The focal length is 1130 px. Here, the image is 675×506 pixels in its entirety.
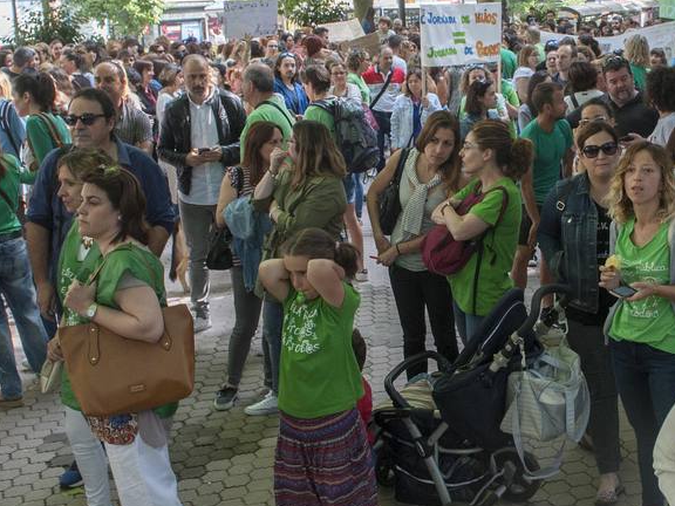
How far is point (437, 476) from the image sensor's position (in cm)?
487

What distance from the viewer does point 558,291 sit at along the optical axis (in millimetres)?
4997

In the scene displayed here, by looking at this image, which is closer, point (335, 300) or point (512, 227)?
point (335, 300)

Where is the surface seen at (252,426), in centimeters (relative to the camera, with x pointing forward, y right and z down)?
(681, -48, 101)

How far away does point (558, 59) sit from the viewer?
39.6 ft

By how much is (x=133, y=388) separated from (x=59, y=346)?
453mm

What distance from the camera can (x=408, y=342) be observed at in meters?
6.56

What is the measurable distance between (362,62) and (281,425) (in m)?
9.95

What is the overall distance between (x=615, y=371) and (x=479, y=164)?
4.37ft

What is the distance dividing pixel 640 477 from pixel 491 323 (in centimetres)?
106

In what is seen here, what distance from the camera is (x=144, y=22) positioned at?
40914 mm

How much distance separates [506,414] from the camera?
483 cm

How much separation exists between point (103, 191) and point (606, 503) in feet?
8.92

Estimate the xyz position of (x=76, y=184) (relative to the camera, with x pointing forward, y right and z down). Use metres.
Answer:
(4.80, -1.05, -0.29)

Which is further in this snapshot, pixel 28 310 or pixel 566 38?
pixel 566 38

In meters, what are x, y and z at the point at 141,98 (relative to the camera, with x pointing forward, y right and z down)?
(13.66, -2.28, -1.82)

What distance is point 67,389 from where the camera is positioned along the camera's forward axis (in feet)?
16.8

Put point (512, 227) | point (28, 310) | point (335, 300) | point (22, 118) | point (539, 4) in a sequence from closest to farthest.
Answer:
point (335, 300)
point (512, 227)
point (28, 310)
point (22, 118)
point (539, 4)

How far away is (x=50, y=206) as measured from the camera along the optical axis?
6436 mm

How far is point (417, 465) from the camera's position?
505 cm

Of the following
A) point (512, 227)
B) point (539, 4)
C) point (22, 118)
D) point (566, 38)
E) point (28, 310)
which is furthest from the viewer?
point (539, 4)

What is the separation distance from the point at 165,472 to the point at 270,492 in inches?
51.3

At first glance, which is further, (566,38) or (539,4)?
(539,4)
